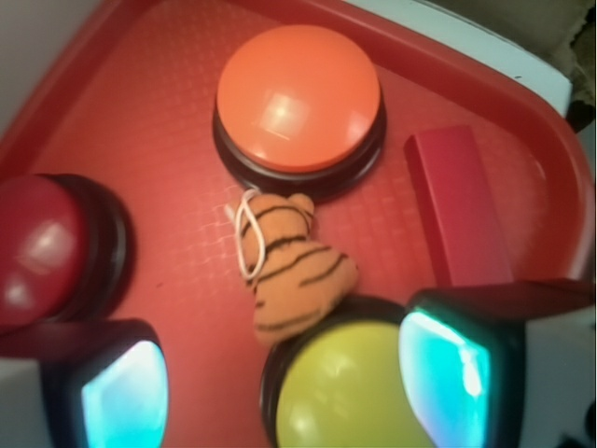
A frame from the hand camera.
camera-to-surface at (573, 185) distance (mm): 138
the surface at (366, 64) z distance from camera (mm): 131
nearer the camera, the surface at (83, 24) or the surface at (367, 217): surface at (367, 217)
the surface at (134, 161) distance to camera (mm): 170
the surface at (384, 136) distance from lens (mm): 150
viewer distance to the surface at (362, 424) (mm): 105
